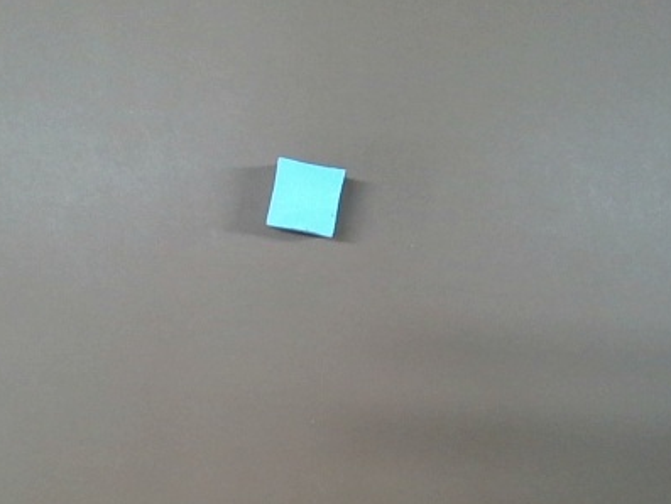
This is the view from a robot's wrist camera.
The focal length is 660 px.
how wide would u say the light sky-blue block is Roughly 5.9 cm.
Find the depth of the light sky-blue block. That's 57.0 cm.
